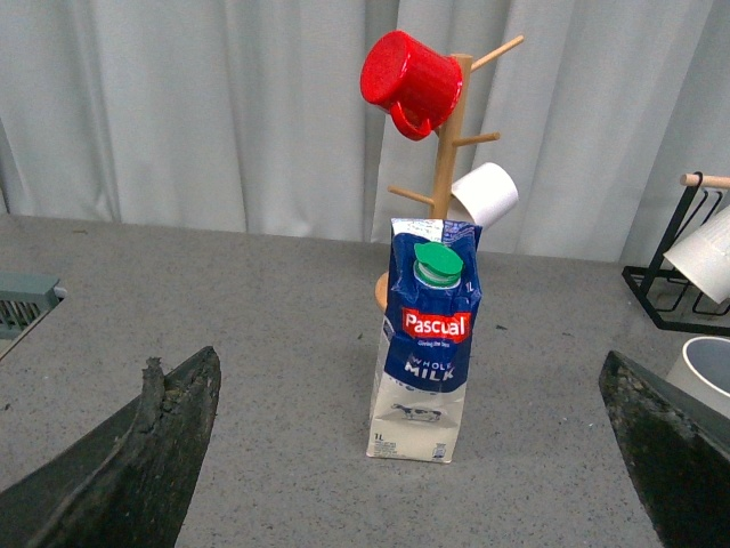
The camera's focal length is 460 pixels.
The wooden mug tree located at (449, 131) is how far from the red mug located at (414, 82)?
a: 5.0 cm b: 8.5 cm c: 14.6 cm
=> b
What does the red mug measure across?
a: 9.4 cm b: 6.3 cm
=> a
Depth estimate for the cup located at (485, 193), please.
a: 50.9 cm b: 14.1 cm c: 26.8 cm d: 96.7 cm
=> a
